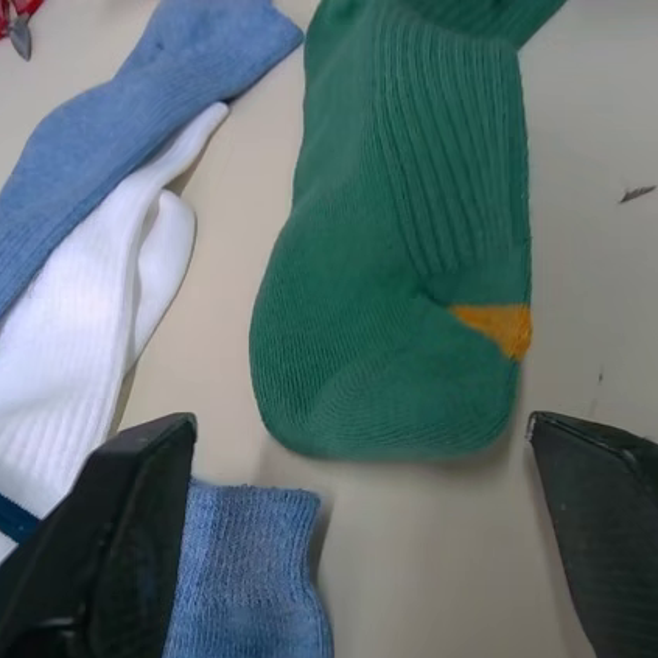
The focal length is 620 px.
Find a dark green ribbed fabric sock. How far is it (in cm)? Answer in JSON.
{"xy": [391, 325], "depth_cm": 11.2}
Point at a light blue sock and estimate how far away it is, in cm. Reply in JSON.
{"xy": [204, 50], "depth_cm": 24.7}
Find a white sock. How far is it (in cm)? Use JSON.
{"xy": [24, 413], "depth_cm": 17.0}
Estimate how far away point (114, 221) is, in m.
0.21
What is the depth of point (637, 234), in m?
0.12
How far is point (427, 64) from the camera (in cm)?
13.3
